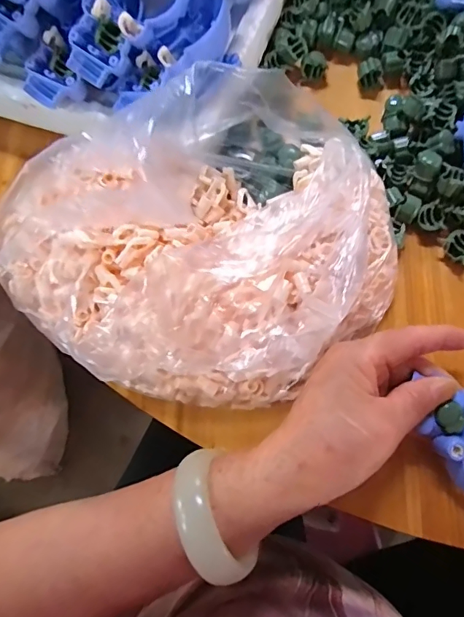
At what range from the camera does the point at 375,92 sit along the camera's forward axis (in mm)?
342

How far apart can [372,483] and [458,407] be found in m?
0.070

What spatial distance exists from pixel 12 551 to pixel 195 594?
0.484ft

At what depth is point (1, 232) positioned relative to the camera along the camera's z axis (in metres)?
0.297

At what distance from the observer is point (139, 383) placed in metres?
0.299

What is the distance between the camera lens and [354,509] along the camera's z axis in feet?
0.891

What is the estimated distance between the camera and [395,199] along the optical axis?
0.301 meters

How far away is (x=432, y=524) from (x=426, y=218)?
0.191 m

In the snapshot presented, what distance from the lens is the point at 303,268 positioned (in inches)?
10.61

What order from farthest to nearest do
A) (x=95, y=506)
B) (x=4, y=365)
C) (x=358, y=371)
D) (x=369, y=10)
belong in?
(x=4, y=365)
(x=369, y=10)
(x=95, y=506)
(x=358, y=371)

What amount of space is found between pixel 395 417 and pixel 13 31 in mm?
309

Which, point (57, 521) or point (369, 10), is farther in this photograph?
point (369, 10)

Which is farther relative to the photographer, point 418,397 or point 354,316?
point 354,316

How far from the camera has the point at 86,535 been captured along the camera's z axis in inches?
10.20

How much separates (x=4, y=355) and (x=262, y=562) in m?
0.627

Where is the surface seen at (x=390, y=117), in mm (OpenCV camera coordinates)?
(112, -132, 322)

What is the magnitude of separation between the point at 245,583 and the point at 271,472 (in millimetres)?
181

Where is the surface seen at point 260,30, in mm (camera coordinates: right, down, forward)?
(22, -185, 323)

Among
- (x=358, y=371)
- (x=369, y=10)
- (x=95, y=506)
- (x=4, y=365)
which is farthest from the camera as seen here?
(x=4, y=365)

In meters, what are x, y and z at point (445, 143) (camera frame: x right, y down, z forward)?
(0.141, -0.107, 0.299)

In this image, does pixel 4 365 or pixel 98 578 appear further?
pixel 4 365

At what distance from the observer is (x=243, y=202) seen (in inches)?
11.89

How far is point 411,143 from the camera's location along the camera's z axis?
1.026 ft
